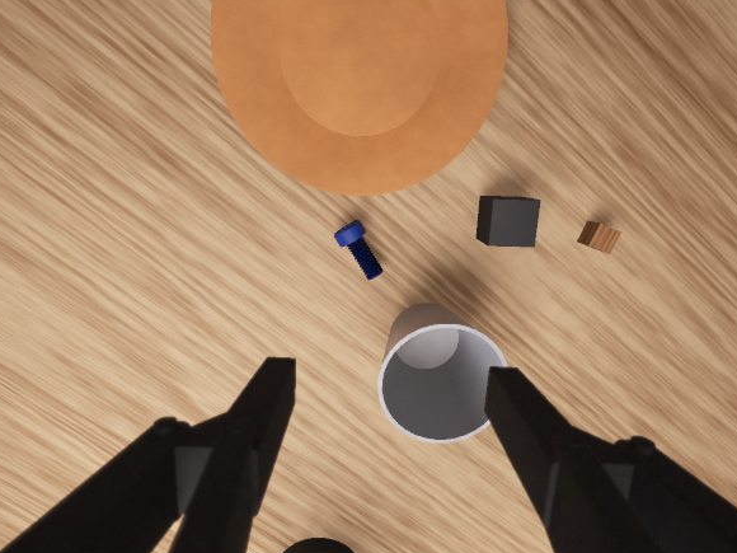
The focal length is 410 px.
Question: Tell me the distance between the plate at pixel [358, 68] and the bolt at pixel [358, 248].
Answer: Roughly 136 millimeters.

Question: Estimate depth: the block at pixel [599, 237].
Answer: About 330 millimeters.

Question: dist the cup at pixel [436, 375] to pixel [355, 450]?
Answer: They're about 114 millimeters apart.

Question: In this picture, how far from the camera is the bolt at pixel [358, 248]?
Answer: Maybe 331 millimeters.

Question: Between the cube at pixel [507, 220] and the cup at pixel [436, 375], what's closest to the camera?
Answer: It looks like the cube is nearer.

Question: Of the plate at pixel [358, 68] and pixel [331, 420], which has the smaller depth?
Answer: the plate at pixel [358, 68]

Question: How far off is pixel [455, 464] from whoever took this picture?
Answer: Close to 404 millimeters.

